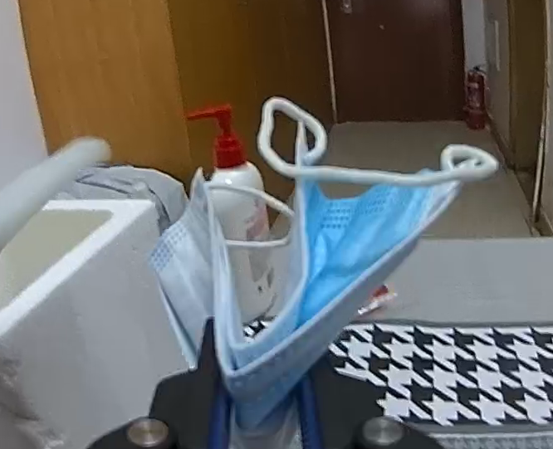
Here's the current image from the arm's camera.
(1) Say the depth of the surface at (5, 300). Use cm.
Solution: about 38.8 cm
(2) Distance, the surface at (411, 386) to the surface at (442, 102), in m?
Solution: about 3.693 m
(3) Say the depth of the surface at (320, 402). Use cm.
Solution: about 9.0 cm
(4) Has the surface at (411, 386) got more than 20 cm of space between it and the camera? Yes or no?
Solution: yes
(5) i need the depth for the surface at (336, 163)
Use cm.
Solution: about 313.2 cm
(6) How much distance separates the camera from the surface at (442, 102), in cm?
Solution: about 370.8 cm
